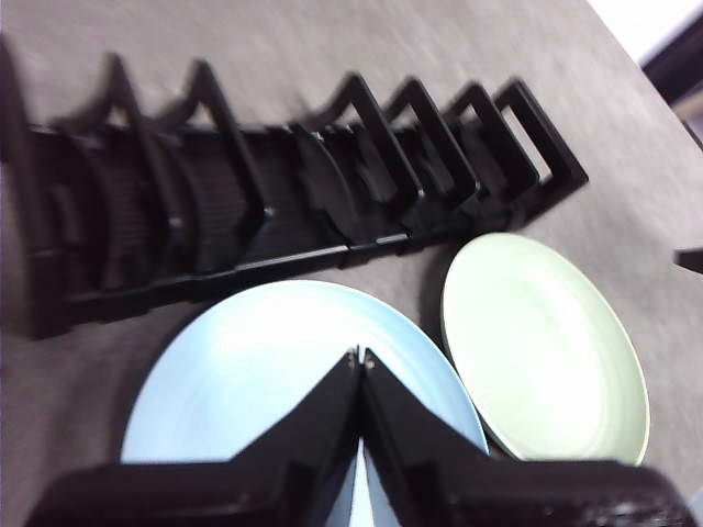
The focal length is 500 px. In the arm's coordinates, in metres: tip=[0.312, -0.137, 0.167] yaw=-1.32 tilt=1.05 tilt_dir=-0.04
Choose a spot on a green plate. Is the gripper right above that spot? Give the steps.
Green plate: at (543, 351)
Going straight down, the gripper lands at: (218, 487)
Offset right in the image ≈ 0.244 m
Offset up in the image ≈ 0.125 m
Image right, in the arm's axes = (cos(yaw), sin(yaw)) = (cos(-1.32), sin(-1.32)) = (0.248, -0.969)
Image up, in the arm's axes = (-sin(yaw), cos(yaw)) = (0.969, 0.248)
Move = offset right * image right + offset up * image up = 0.244 * (0.248, -0.969) + 0.125 * (0.969, 0.248) = (0.182, -0.205) m
Goal = tip + move = (0.312, -0.137) + (0.182, -0.205) = (0.494, -0.342) m
Length of the move = sqrt(0.182^2 + (-0.205)^2) = 0.274 m
Lined up (within 0.02 m)? 0.274 >= 0.02, so no
